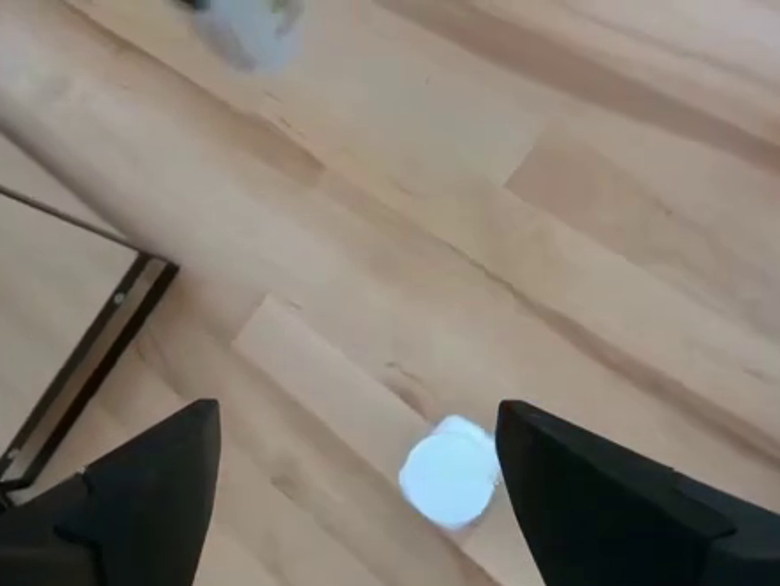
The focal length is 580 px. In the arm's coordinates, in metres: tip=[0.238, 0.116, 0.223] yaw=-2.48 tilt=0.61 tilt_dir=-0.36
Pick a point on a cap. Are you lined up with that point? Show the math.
Cap: at (450, 471)
Going straight down, the gripper lands at: (463, 416)
Offset right in the image ≈ -0.004 m
Offset up in the image ≈ -0.023 m
Image right, in the arm's axes = (cos(yaw), sin(yaw)) = (cos(-2.48), sin(-2.48)) = (-0.789, -0.614)
Image up, in the arm's axes = (-sin(yaw), cos(yaw)) = (0.614, -0.789)
Move = offset right × image right + offset up × image up = -0.004 × (-0.789, -0.614) + (-0.023) × (0.614, -0.789) = (-0.011, 0.021) m
Target = tip + move = (0.238, 0.116) + (-0.011, 0.021) = (0.227, 0.137) m
Distance to move = √((-0.011)² + 0.021²) = 0.024 m
Lined up (within 0.02 m)? 0.024 ≥ 0.02, so no
